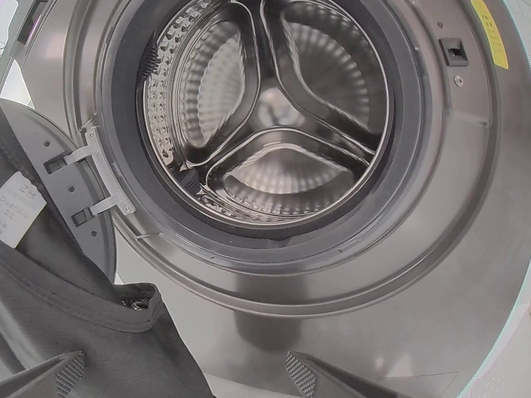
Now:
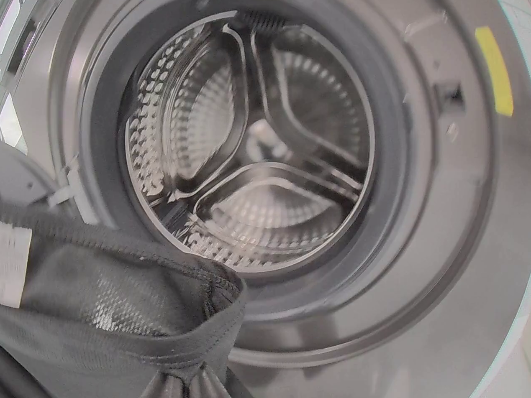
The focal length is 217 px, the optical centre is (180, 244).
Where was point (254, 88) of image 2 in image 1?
[264, 58]
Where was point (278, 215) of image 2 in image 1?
[288, 185]
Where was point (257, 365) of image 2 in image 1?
[282, 320]
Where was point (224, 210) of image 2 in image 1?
[236, 178]
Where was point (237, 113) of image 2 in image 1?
[248, 82]
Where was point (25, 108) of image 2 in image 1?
[36, 74]
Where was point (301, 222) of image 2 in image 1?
[313, 189]
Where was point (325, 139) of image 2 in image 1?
[336, 106]
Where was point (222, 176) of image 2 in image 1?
[234, 144]
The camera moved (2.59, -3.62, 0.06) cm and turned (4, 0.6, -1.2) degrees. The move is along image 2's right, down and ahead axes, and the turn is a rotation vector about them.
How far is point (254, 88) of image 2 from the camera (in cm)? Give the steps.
In image 1: (264, 58)
Lens distortion: too large to triangulate
Depth by eye: about 34.4 cm
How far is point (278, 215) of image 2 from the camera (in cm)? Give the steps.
In image 1: (288, 185)
Lens distortion: too large to triangulate
Depth by eye: about 43.6 cm
